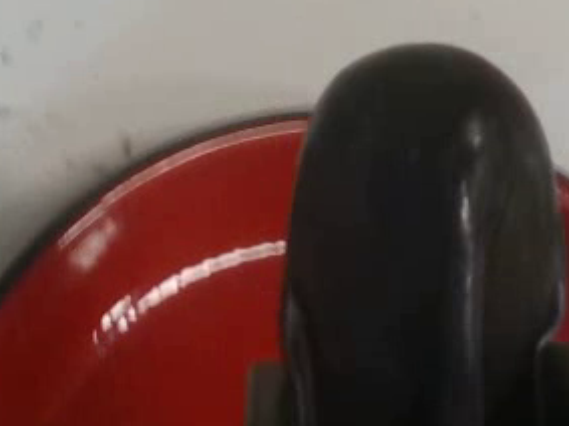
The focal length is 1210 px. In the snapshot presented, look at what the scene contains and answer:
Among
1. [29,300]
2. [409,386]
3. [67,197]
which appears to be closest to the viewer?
[409,386]

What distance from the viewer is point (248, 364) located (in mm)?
364

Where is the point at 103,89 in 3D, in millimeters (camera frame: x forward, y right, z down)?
(383, -57, -39)

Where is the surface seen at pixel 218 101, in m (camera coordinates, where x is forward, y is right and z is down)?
(0.392, -0.021, -0.036)

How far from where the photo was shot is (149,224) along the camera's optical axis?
35.0 centimetres

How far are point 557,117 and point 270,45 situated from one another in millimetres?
101

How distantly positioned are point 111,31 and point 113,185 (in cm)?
7.1

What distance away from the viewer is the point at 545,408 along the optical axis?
175 millimetres

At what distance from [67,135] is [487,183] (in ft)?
0.751

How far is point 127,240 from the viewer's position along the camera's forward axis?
34.6 centimetres

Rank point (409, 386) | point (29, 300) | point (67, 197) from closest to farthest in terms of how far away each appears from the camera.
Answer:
point (409, 386), point (29, 300), point (67, 197)

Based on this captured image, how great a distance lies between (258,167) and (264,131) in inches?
0.43

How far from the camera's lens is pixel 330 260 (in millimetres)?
172

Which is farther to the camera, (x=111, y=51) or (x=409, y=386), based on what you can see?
(x=111, y=51)

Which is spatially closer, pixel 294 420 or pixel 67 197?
pixel 294 420

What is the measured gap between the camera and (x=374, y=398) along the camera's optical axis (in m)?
0.169

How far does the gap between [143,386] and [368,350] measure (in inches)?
7.61

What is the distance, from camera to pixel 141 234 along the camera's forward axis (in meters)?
0.349

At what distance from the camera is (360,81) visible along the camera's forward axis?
0.179m

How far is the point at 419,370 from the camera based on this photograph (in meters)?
0.167

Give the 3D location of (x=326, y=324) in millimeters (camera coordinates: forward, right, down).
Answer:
(172, 6, 16)

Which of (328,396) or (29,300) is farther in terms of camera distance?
(29,300)

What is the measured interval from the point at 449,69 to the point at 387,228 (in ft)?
0.086
